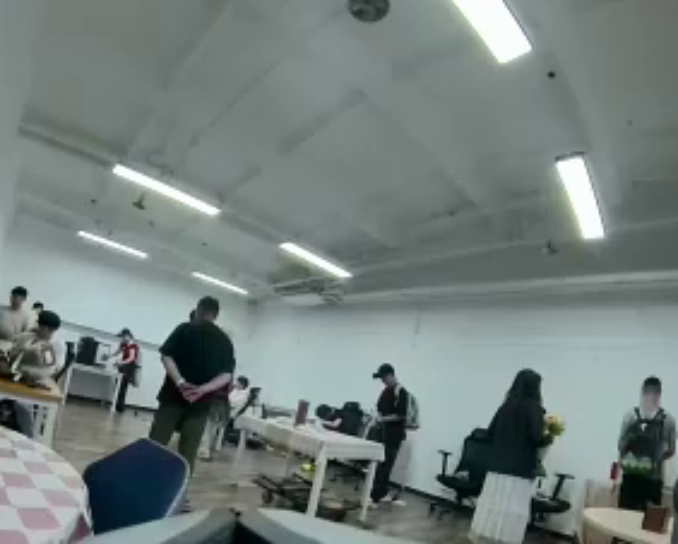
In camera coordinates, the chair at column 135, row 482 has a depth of 0.79 m.
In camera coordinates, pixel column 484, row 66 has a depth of 2.95 m.
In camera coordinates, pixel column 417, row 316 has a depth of 5.67 m.
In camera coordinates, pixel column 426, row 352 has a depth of 5.31 m.
